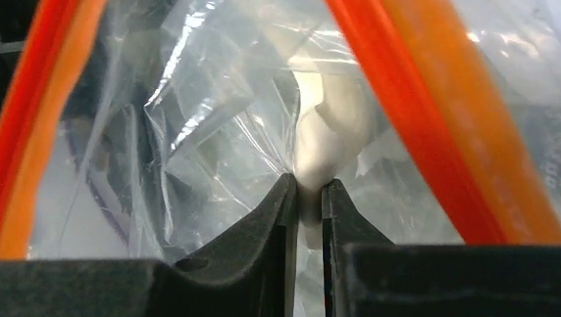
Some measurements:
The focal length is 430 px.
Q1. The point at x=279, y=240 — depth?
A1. Approximately 0.096 metres.

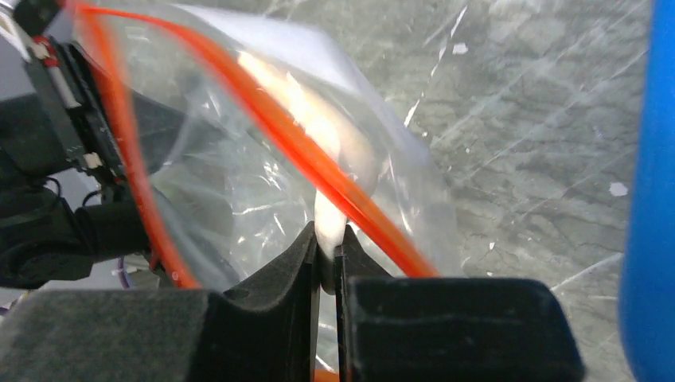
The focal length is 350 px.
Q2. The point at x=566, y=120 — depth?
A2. Approximately 0.178 metres.

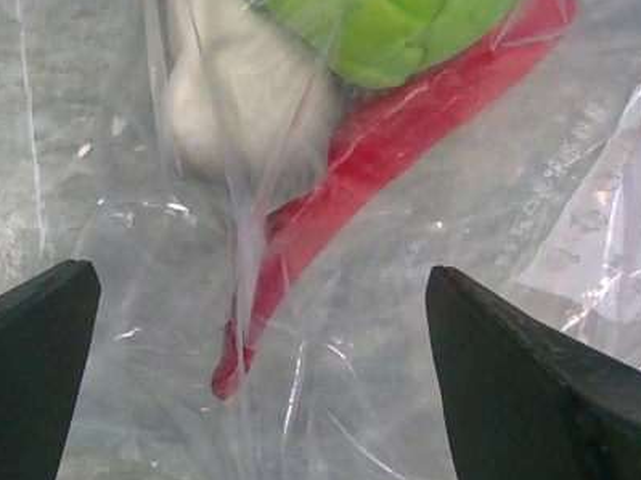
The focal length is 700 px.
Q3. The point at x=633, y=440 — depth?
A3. Approximately 0.065 metres.

